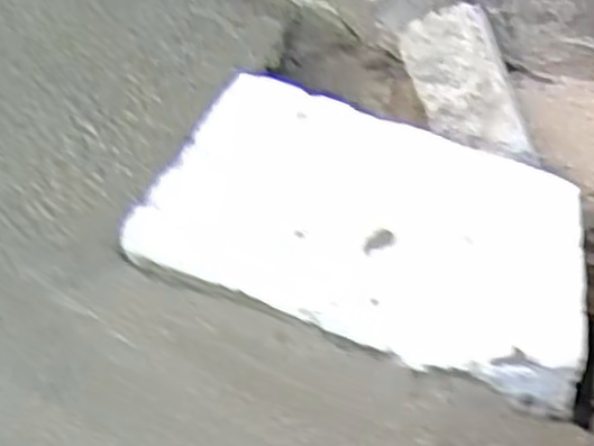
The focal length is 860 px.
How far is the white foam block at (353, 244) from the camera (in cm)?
66.8
